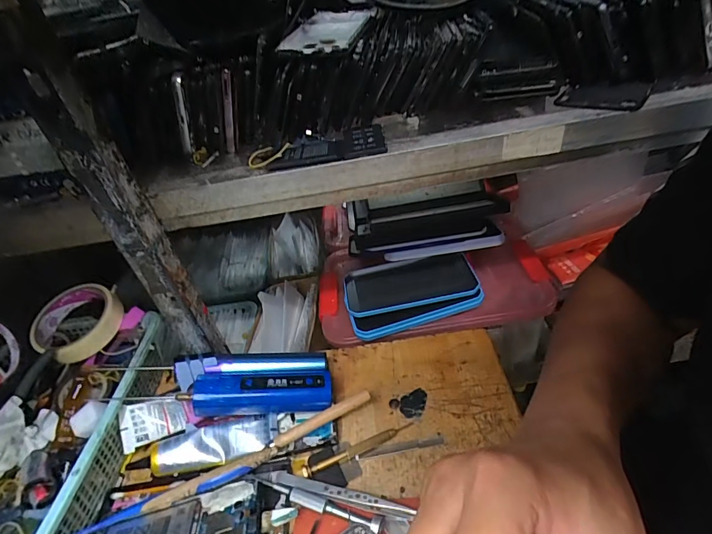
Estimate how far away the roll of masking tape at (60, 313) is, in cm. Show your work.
Edges: (106, 287), (39, 353)
Physical size parallel to the image plane ≈ 11.0 cm
Apparent size = √((106 − 39)² + (353 − 287)²) = 94 px
Focal length ≈ 400 px
Depth = focal length × physical size ÷ apparent size = 400 × 11.0 ÷ 94 = 46.8 cm
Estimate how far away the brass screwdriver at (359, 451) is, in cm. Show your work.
Edges: (292, 464), (413, 424)
Physical size parallel to the image plane ≈ 12.2 cm
Apparent size = √((413 − 292)² + (464 − 424)²) = 127 px
Depth = focal length × physical size ÷ apparent size = 400 × 12.2 ÷ 127 = 38.4 cm
